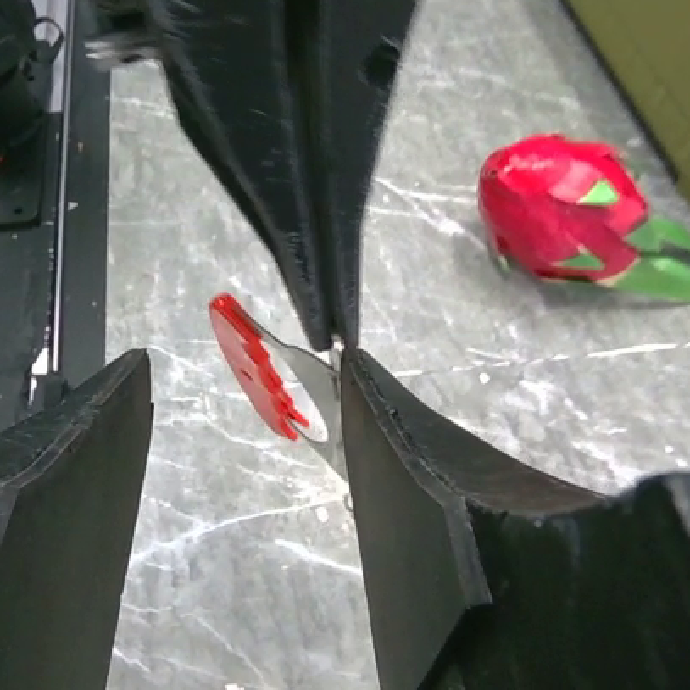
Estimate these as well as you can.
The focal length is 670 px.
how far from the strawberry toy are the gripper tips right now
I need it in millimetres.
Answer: 332
